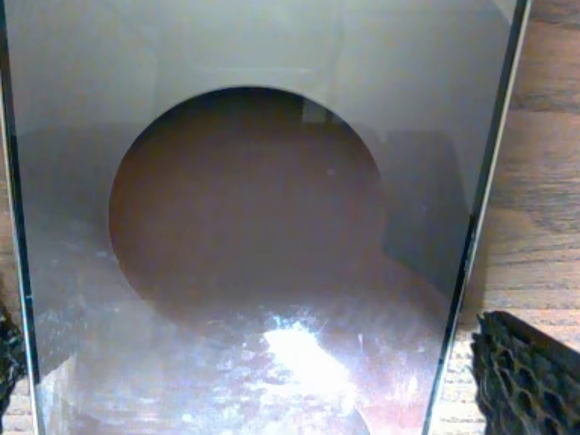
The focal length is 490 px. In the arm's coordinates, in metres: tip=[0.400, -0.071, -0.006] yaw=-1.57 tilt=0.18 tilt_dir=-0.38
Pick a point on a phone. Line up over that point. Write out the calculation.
Phone: pixel (257, 47)
Going straight down, the gripper lands at: (228, 343)
Gap right in the image ≈ 0.003 m
Gap up in the image ≈ 0.056 m
Image right, in the arm's axes = (cos(yaw), sin(yaw)) = (cos(-1.57), sin(-1.57)) = (0.001, -1.000)
Image up, in the arm's axes = (-sin(yaw), cos(yaw)) = (1.000, 0.001)
Move = gap right · image right + gap up · image up = 0.003 · (0.001, -1.000) + 0.056 · (1.000, 0.001) = (0.056, -0.003) m
Target = tip + move = (0.400, -0.071) + (0.056, -0.003) = (0.456, -0.074) m
Length of the move = √(0.056² + (-0.003)²) = 0.056 m
Already lined up (within 0.02 m)? 0.056 ≥ 0.02, so no
